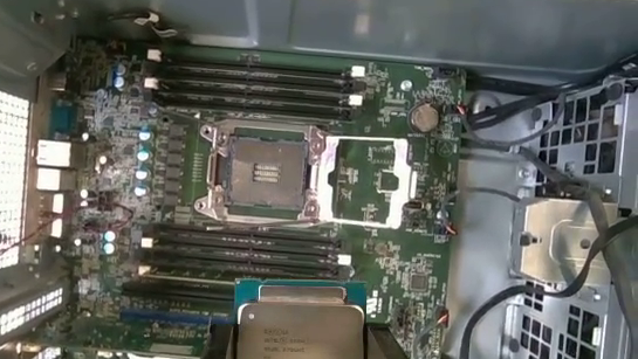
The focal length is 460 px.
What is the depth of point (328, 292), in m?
0.163
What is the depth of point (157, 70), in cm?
33.6
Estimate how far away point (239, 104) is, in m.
0.343
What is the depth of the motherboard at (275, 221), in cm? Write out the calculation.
Real span ≈ 28.5 cm
Opposite edges: (65, 207), (452, 234)
Span in the image = sqrt((452 - 65)^2 + (234 - 207)^2) = 388 px
Distance = focal length * real span / span in the image = 460 * 28.5 / 388 = 33.8 cm
